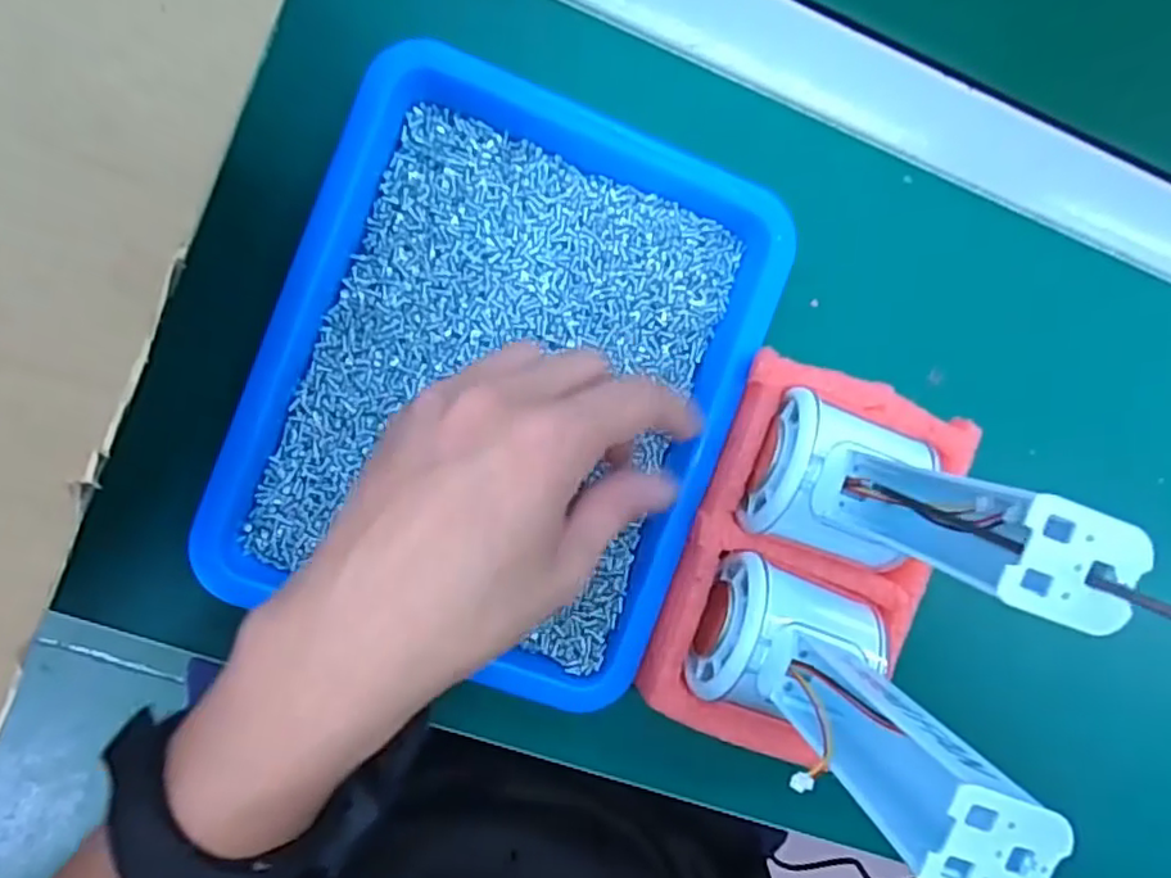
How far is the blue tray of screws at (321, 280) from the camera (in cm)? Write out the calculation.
Opposite edges: (448, 46), (232, 606)
True span ≈ 23.2 cm
Span in pixels = √((448 - 232)² + (606 - 46)²) = 600 px
Focal length ≈ 740 px
Distance from the camera = focal length · true span / span in pixels = 740 · 23.2 / 600 = 28.6 cm
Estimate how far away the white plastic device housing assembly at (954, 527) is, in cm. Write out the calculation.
Opposite edges: (769, 460), (1170, 618)
True span ≈ 12.9 cm
Span in pixels = √((1170 - 769)² + (618 - 460)²) = 431 px
Distance from the camera = focal length · true span / span in pixels = 740 · 12.9 / 431 = 22.1 cm
